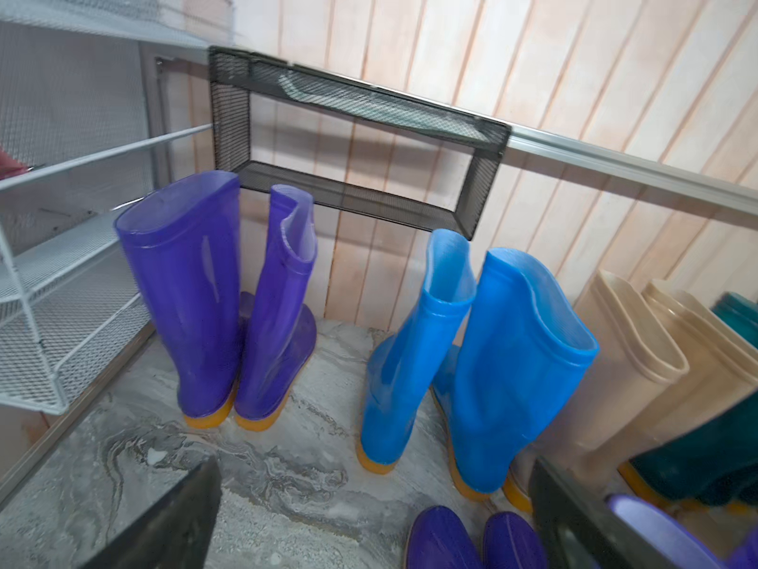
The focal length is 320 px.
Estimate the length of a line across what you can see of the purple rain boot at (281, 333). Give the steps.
True size ≈ 28.7 cm
Endpoints: (265, 429), (305, 192)
Apparent size = √((305 - 265)² + (429 - 192)²) = 240 px
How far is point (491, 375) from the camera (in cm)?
34.0
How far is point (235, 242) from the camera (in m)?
0.375
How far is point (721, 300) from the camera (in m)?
0.410
